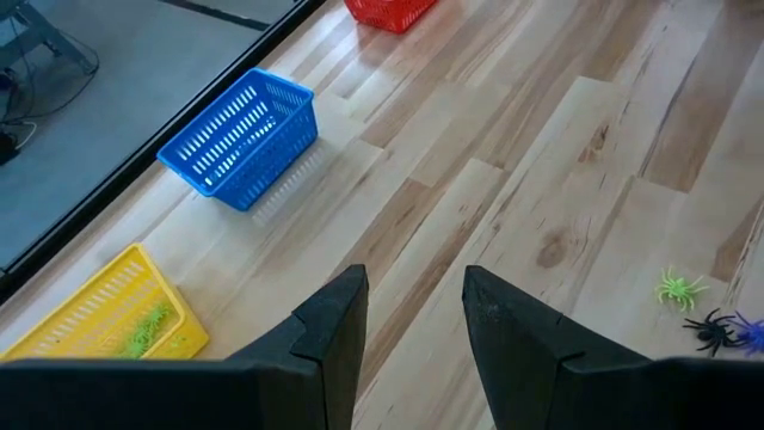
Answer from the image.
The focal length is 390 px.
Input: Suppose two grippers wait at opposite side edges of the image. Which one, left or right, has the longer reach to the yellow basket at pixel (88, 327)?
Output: Right
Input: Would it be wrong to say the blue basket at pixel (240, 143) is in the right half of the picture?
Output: Yes
